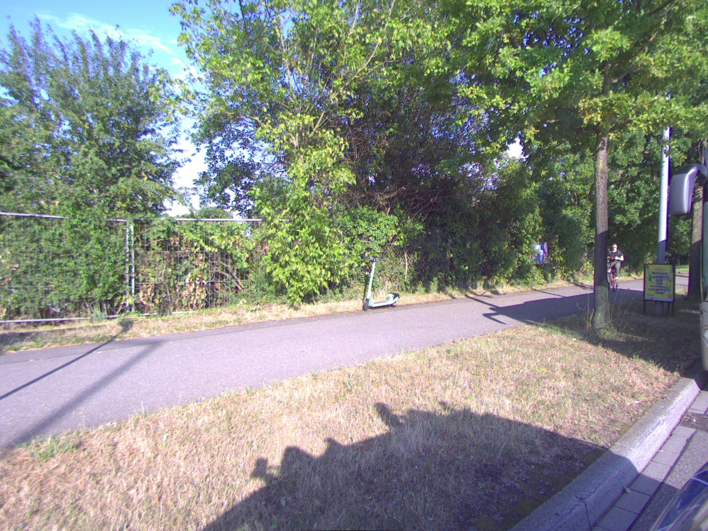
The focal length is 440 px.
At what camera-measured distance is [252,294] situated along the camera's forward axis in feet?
30.7

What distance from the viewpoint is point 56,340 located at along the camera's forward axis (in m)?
5.91

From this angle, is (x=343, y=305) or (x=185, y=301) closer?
(x=185, y=301)

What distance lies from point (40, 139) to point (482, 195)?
12.5 meters

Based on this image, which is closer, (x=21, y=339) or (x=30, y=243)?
(x=21, y=339)

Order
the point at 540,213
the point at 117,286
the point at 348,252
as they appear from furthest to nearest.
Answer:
the point at 540,213 → the point at 348,252 → the point at 117,286

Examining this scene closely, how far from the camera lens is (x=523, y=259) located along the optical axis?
16.5 meters

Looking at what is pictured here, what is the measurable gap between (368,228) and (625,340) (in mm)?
5905

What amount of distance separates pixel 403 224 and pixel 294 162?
4927 mm

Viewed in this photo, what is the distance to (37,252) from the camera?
773 cm

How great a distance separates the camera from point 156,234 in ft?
25.9

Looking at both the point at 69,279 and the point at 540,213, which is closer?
the point at 69,279

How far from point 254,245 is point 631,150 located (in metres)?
11.4

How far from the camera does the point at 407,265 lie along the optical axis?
11746 mm

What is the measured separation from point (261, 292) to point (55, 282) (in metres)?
3.64

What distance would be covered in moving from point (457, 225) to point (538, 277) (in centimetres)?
523

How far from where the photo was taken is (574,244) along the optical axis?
20278 millimetres

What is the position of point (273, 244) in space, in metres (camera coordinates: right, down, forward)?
(-1.58, -0.39, 8.64)

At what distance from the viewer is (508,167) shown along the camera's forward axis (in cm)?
1354

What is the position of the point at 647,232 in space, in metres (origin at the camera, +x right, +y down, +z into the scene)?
(19.25, -2.12, 28.87)

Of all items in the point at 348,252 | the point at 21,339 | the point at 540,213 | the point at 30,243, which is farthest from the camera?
the point at 540,213

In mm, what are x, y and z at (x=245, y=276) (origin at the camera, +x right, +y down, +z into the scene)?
(-2374, 240, 9638)

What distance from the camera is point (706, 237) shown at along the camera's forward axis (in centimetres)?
519
